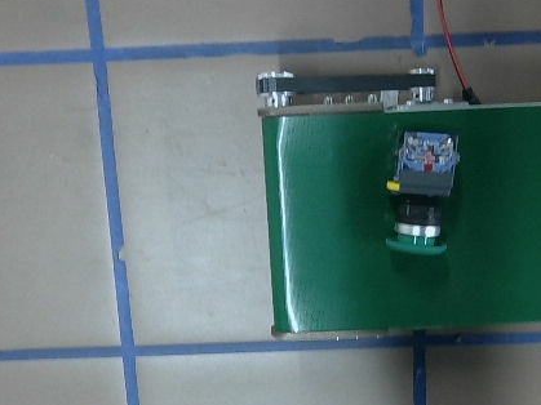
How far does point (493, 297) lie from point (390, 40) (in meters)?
0.20

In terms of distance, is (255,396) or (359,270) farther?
(255,396)

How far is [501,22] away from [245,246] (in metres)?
0.26

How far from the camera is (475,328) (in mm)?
477

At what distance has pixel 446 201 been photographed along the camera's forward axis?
395 mm

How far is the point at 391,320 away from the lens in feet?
1.34

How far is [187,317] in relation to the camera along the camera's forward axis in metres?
0.49

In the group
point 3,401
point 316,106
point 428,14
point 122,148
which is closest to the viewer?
point 316,106

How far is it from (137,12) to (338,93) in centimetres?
17.0

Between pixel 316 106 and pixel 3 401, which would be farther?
pixel 3 401

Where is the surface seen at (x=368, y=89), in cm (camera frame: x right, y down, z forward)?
(6.6, -7.6, 40.7)

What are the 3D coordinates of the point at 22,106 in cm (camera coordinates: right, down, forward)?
(-18.9, -7.3, 47.8)

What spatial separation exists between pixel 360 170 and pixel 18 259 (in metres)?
0.29

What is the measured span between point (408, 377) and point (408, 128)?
219mm

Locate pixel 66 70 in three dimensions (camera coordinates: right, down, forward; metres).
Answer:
(-0.154, -0.100, 0.472)

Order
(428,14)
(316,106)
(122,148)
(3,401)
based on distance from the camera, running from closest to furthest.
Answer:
(316,106) < (428,14) < (122,148) < (3,401)

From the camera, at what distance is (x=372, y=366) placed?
0.49 metres

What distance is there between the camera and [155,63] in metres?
0.47

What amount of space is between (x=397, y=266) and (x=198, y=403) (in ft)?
0.72

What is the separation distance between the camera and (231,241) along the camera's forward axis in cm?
48.1

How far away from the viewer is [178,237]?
0.48m

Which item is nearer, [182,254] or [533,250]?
[533,250]

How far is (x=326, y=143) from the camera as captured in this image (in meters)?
0.39
